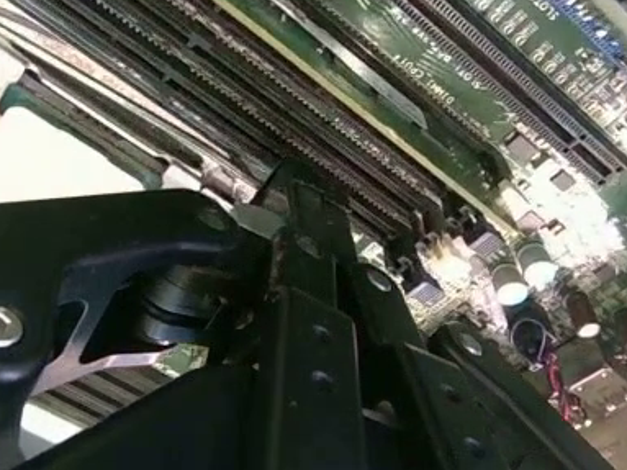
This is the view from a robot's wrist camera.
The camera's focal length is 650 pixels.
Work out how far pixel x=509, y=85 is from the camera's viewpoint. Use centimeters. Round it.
15

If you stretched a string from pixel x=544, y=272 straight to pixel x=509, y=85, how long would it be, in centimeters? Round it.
5

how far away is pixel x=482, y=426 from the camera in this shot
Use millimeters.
91

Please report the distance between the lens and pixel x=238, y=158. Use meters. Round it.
0.16

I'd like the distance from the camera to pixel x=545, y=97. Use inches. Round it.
6

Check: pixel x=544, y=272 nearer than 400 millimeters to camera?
yes

